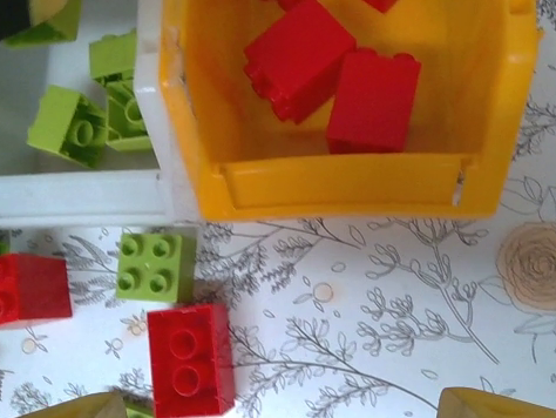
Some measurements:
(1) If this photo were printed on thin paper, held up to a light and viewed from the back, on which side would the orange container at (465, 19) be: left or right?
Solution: left
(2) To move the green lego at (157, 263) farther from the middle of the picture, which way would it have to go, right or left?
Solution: left
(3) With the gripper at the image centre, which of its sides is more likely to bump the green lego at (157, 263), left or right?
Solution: left
